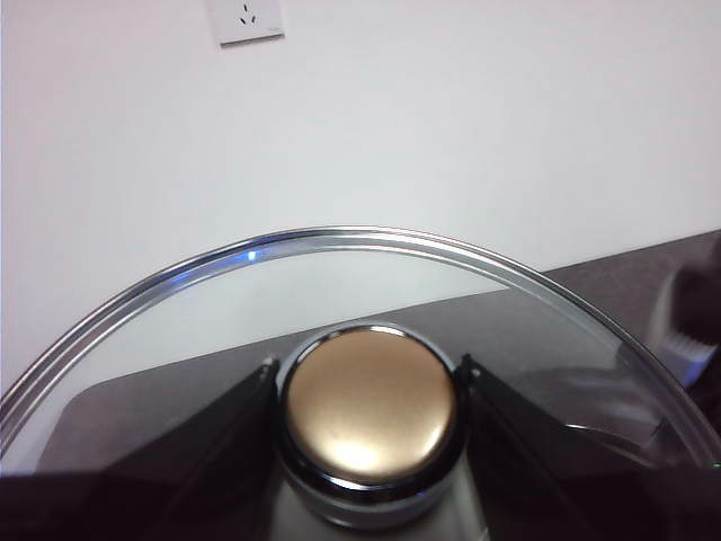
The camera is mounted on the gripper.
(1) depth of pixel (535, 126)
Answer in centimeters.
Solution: 81.9cm
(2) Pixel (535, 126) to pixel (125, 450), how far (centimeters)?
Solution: 77.8cm
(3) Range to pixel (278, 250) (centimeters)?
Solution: 22.3cm
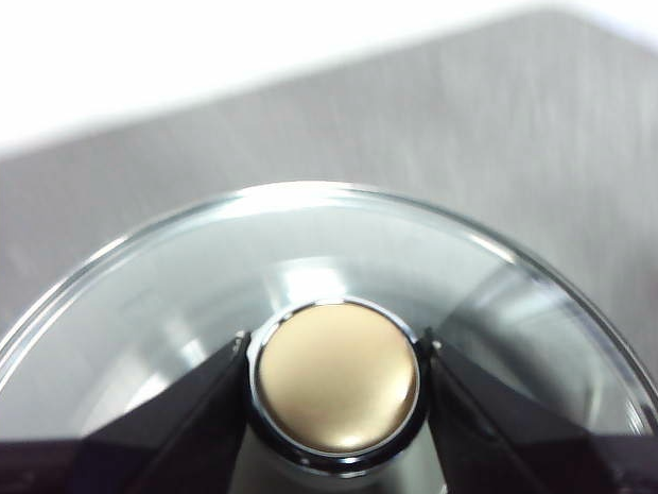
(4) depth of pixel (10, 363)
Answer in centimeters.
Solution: 17.6cm
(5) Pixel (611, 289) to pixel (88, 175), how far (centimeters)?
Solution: 53.7cm
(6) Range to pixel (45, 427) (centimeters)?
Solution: 17.7cm
